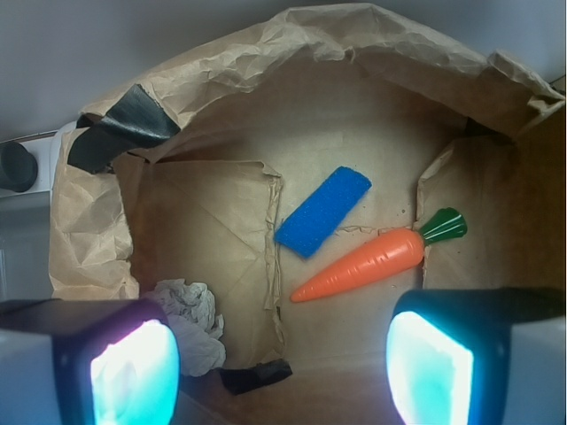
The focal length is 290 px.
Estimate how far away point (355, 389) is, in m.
0.195
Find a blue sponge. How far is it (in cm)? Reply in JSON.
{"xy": [322, 212], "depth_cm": 19.3}
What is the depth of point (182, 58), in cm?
11.3
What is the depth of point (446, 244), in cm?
20.8
